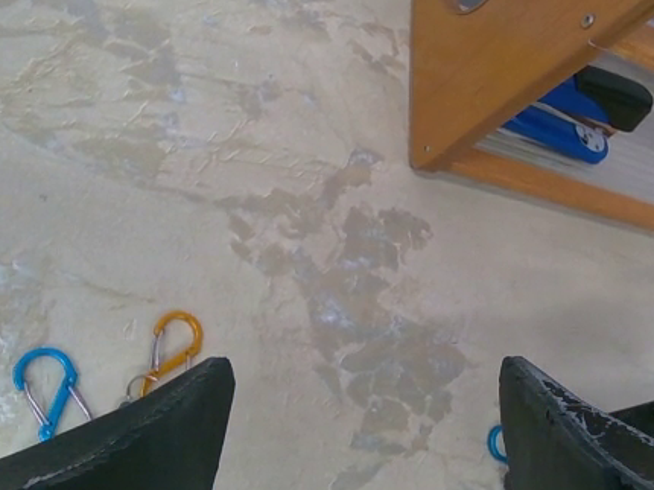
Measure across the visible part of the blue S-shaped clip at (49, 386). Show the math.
Actual size ≈ 3.0 cm
Opposite edges: (34, 350), (61, 414)
Size in pixels = √((61 − 34)² + (414 − 350)²) = 69 px
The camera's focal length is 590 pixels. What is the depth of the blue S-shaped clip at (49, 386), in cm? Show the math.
Distance from the camera = focal length × actual size ÷ size in pixels = 590 × 3.0 ÷ 69 = 25.7 cm
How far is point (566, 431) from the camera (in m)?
0.095
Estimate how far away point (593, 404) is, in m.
0.409
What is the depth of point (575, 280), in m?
0.429
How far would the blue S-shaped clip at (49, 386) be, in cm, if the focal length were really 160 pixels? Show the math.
Distance from the camera = focal length × actual size ÷ size in pixels = 160 × 3.0 ÷ 69 = 7.0 cm
